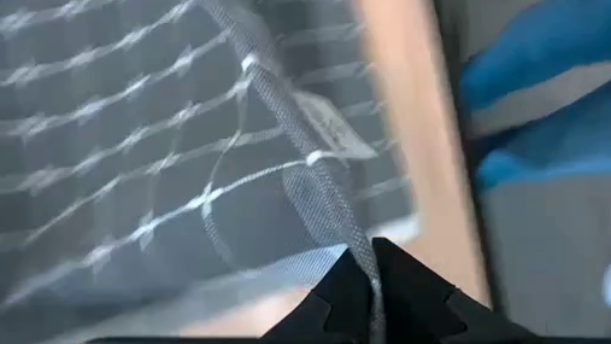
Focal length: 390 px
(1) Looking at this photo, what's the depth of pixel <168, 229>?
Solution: Looks like 24.9cm.
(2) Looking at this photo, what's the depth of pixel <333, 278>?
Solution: Looks like 7.6cm.
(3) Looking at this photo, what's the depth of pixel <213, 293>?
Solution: Looks like 25.5cm.
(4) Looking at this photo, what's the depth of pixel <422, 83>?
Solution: Looks like 31.9cm.
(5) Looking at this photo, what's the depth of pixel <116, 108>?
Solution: Looks like 25.5cm.
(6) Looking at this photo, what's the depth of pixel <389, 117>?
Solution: Looks like 30.7cm.
